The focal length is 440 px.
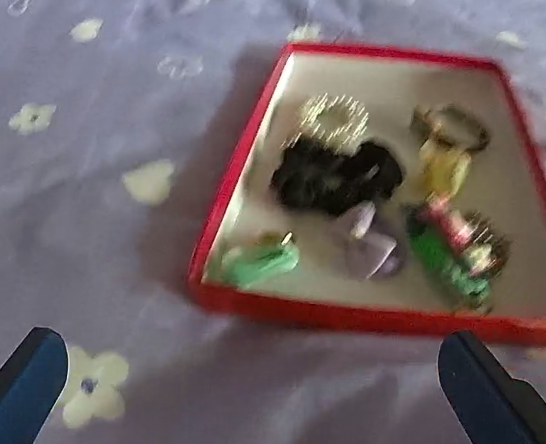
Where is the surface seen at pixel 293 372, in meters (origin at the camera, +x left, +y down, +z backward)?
(-0.010, 0.066, -0.188)

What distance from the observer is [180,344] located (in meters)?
0.211

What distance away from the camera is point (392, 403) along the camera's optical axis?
0.168 m

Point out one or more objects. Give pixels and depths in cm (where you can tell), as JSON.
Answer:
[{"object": "green clip", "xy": [263, 262], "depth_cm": 23.8}, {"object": "black scrunchie", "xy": [335, 175], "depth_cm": 29.8}, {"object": "red tray", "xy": [379, 316], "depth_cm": 20.5}, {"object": "dark bangle", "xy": [454, 125]}, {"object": "lilac bow", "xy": [371, 247], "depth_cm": 24.4}, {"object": "pearl ring", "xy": [335, 114]}]

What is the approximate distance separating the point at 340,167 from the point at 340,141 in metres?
0.034

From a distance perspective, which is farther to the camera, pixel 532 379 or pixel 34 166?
pixel 34 166

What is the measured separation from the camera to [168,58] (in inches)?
15.71

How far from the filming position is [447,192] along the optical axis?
0.885 feet

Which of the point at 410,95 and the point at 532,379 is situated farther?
the point at 410,95

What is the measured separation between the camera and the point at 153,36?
42.5cm

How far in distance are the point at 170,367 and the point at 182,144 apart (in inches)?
6.73

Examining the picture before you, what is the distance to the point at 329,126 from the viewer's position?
1.104 feet

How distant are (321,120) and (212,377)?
0.732 feet

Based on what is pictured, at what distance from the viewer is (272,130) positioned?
34.3cm

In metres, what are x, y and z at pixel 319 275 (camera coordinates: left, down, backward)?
(-0.026, 0.030, -0.248)

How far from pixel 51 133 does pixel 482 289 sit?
32.7 centimetres

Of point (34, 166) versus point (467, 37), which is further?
point (467, 37)

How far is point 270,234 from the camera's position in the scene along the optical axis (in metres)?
0.252
